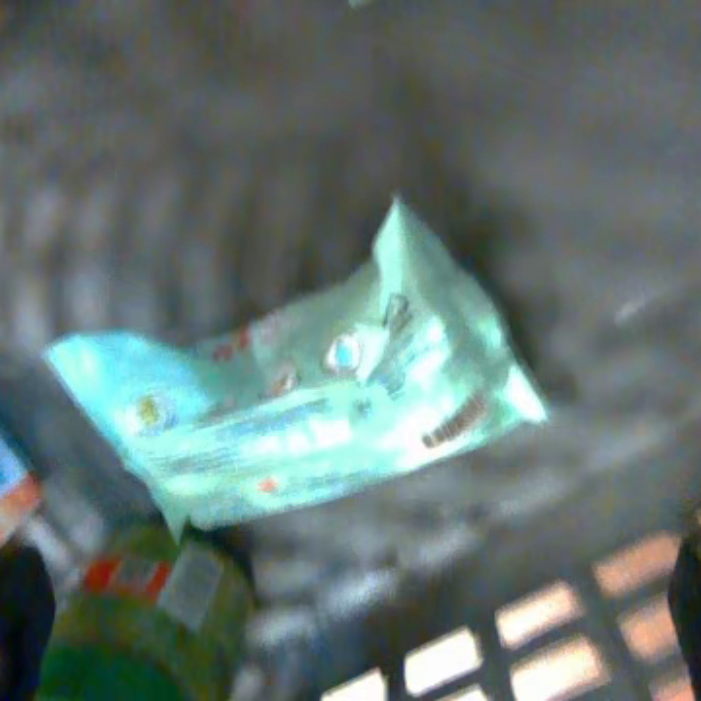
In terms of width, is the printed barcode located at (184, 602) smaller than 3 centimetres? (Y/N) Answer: Y
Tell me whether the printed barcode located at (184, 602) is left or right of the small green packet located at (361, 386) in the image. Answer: left
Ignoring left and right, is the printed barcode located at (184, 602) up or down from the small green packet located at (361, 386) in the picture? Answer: down
